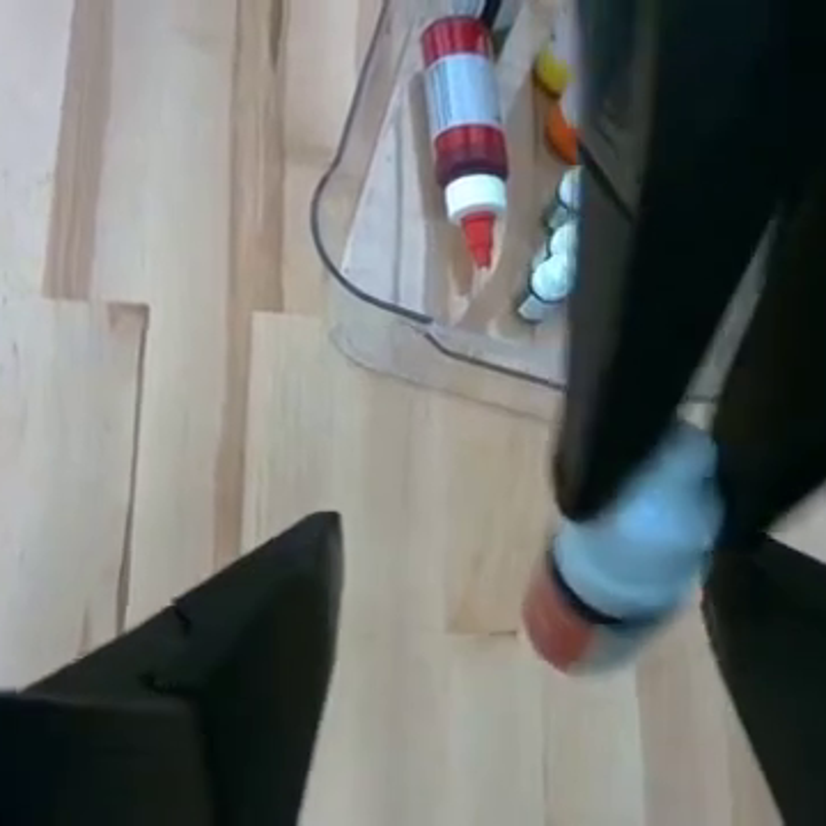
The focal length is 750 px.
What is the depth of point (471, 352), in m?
0.352
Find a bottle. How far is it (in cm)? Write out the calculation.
Pixel: (469, 145)
Edges: (434, 146), (503, 137)
Size in pixels = sqrt((503 - 434)^2 + (146 - 137)^2) = 70 px
Real size: about 3.1 cm
Depth = focal length * real size / size in pixels = 750 * 3.1 / 70 = 33.2 cm
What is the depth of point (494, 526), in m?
0.339
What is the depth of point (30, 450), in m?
0.299
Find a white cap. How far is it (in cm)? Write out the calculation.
Pixel: (473, 193)
Edges: (447, 200), (506, 191)
Size in pixels = sqrt((506 - 447)^2 + (200 - 191)^2) = 60 px
Real size: about 2.7 cm
Depth = focal length * real size / size in pixels = 750 * 2.7 / 60 = 33.8 cm
